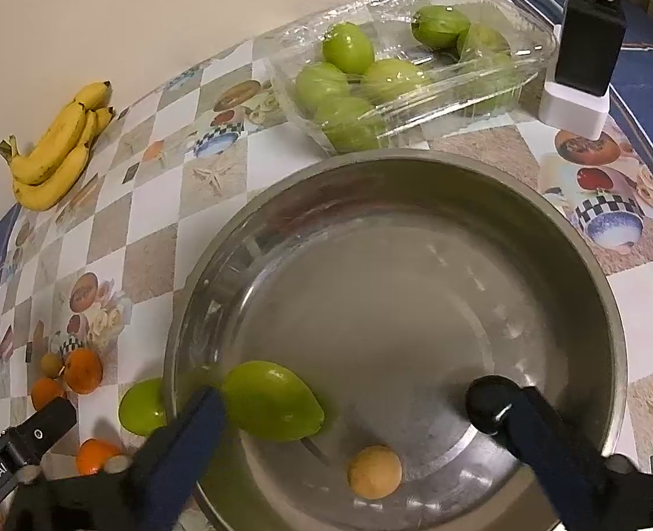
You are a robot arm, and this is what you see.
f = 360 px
From the lens, the surface at (x=579, y=37) is about 13.8 cm away.
Measured from the camera, the farther of the surface at (x=485, y=465) and the surface at (x=490, y=278) is the surface at (x=490, y=278).
In this image, the surface at (x=269, y=263) is behind the surface at (x=532, y=453) by roughly 14.1 cm.
The image puts the surface at (x=354, y=198) at a depth of 20.9 cm.
The estimated depth of the surface at (x=452, y=130) from the camera is 22.5 cm.
Going straight from the surface at (x=532, y=453) to the surface at (x=485, y=465) covers 8.1 cm.
